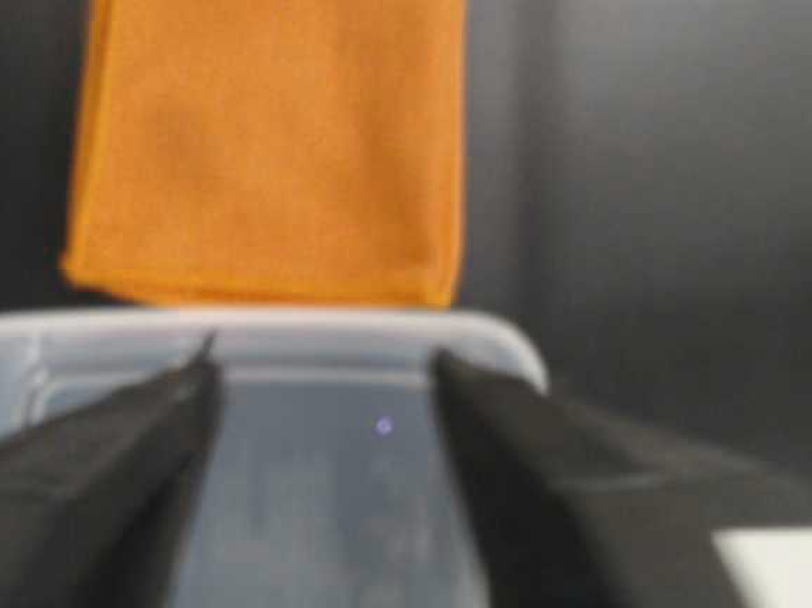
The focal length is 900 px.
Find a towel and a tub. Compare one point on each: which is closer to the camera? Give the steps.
Towel: at (270, 148), depth ≈ 36.3 cm
Tub: at (235, 337), depth ≈ 32.1 cm
Depths: 32.1 < 36.3
Closer to the camera: tub
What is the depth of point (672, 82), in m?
0.381
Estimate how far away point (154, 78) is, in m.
0.368
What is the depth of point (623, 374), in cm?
36.0
